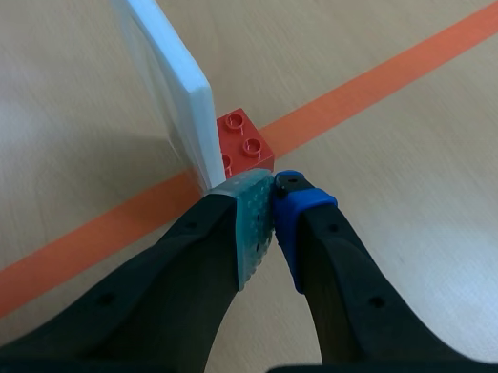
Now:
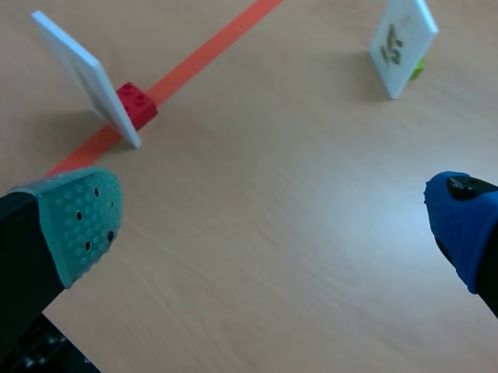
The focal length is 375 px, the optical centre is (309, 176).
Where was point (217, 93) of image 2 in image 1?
[377, 158]
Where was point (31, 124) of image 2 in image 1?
[71, 142]
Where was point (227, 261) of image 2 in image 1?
out of view
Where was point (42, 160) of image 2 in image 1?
[67, 209]
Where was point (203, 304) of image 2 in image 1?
out of view
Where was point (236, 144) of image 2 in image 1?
[395, 264]
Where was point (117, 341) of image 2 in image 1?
out of view
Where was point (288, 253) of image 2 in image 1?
out of view
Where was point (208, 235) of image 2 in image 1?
out of view
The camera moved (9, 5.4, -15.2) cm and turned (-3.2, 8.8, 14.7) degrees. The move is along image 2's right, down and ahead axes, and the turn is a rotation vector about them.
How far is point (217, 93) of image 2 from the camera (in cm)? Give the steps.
In image 1: (377, 158)
Lens distortion: small
Corrected for the turn = (377, 158) rotated by (3.2, -8.8, -14.7) degrees = (310, 128)
Parallax in x = 310 − 217 = 93 px
Pixels from centre = 310 − 309 = 1 px
Depth = (focal length × move right − pixels from centre × move ahead) / parallax = (375 × 9 − 1 × (-15.2)) / 93 = (3375 − (-15.2)) / 93 = 3390.2 / 93 = 36.5 cm
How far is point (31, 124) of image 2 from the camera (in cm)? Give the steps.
In image 1: (71, 142)
Lens distortion: too large to triangulate
Depth by eye ≈ 32.7 cm
